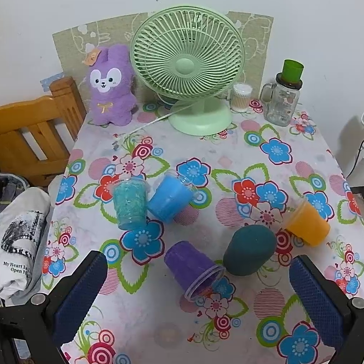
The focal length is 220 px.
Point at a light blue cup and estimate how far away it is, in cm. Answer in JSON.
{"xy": [171, 198], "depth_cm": 37.7}
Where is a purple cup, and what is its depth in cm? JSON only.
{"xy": [190, 267], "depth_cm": 30.2}
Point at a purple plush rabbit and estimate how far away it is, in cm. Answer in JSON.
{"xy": [110, 87], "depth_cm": 48.3}
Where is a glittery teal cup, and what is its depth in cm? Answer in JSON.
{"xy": [129, 203], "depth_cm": 36.8}
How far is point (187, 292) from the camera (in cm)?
29.2
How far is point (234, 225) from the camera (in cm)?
41.0
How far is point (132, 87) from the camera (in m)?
0.589
